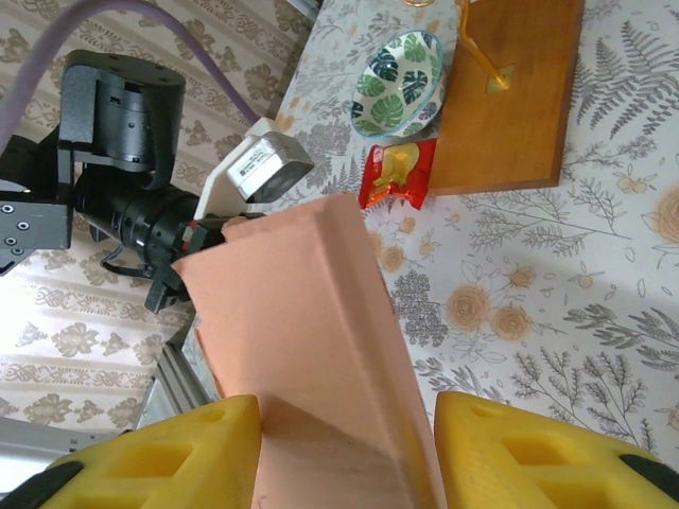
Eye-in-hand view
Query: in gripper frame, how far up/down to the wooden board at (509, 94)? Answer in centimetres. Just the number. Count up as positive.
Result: 4.5
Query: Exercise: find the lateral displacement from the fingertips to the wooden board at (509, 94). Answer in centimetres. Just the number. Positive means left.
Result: -15.2
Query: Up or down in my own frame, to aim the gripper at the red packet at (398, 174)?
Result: down
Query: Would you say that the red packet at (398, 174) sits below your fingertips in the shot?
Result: no
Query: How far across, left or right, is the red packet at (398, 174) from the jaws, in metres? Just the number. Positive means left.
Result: -0.061
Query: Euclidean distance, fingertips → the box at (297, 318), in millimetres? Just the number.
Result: 29
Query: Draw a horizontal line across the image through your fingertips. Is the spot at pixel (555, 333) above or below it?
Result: above
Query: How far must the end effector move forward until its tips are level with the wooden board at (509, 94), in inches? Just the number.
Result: 12.9
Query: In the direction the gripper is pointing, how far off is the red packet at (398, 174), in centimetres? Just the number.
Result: 36.5
